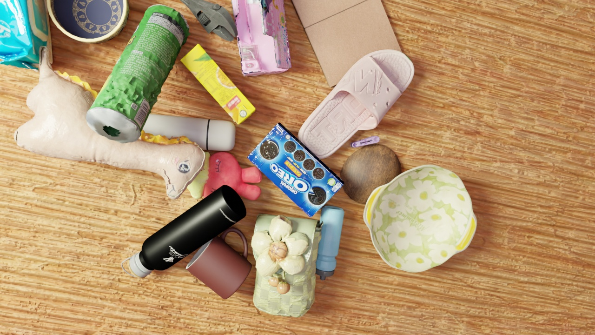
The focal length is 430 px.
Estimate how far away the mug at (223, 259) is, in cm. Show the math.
Opposite edges: (244, 235), (205, 284)
Physical size ≈ 10.7 cm
Size in the image = √((244 − 205)² + (284 − 235)²) = 63 px
Distance = focal length × physical size ÷ size in the image = 430 × 10.7 ÷ 63 = 73.0 cm
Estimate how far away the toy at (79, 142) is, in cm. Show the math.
Opposite edges: (28, 93), (183, 192)
Physical size ≈ 27.1 cm
Size in the image = √((183 − 28)² + (192 − 93)²) = 184 px
Distance = focal length × physical size ÷ size in the image = 430 × 27.1 ÷ 184 = 63.3 cm
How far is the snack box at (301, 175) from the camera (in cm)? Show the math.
Opposite edges: (263, 139), (327, 201)
Physical size ≈ 15.0 cm
Size in the image = √((327 − 263)² + (201 − 139)²) = 89 px
Distance = focal length × physical size ÷ size in the image = 430 × 15.0 ÷ 89 = 72.5 cm
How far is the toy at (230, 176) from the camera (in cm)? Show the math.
Opposite edges: (187, 187), (260, 188)
Physical size ≈ 12.2 cm
Size in the image = √((260 − 187)² + (188 − 187)²) = 73 px
Distance = focal length × physical size ÷ size in the image = 430 × 12.2 ÷ 73 = 71.9 cm
